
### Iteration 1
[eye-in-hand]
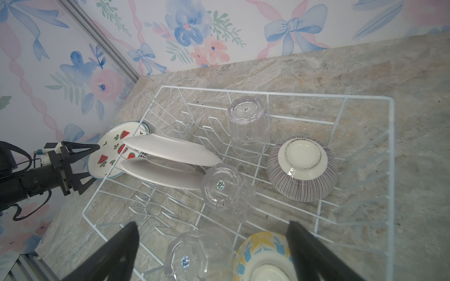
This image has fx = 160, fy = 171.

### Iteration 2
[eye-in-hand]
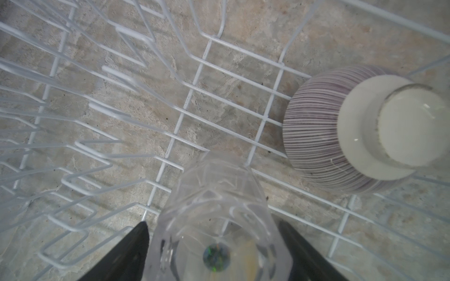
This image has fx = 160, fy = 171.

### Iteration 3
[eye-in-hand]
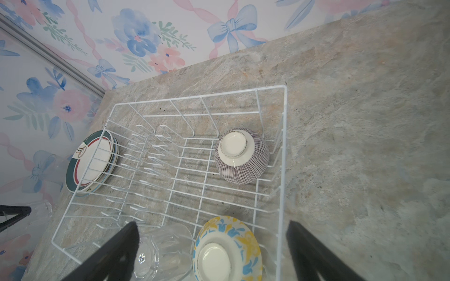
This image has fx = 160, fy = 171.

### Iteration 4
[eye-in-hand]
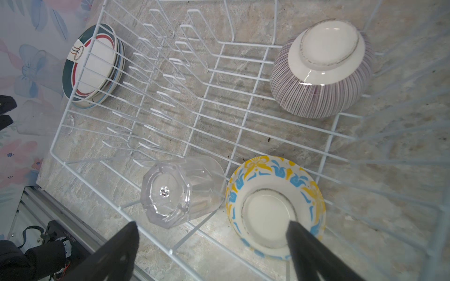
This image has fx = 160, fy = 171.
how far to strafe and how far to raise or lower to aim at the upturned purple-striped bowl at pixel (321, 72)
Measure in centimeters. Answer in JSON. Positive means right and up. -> {"right_cm": 11.6, "up_cm": 7.3}
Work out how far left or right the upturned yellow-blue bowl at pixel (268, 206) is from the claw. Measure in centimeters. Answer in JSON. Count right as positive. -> {"right_cm": 5.7}
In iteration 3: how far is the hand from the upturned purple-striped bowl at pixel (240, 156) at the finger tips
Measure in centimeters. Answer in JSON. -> {"answer_cm": 19.0}
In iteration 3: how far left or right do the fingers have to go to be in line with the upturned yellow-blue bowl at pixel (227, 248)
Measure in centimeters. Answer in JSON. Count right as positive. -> {"right_cm": 2.4}
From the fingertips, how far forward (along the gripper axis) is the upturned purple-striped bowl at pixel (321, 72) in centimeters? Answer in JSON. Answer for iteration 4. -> {"answer_cm": 11.3}
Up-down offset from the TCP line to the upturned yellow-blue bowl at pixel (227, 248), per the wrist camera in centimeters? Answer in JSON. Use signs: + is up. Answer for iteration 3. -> {"up_cm": -14.9}
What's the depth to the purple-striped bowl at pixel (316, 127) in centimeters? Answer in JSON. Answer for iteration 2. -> {"answer_cm": 12.3}
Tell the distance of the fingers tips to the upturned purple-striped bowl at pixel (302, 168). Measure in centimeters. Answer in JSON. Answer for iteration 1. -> {"answer_cm": 19.7}
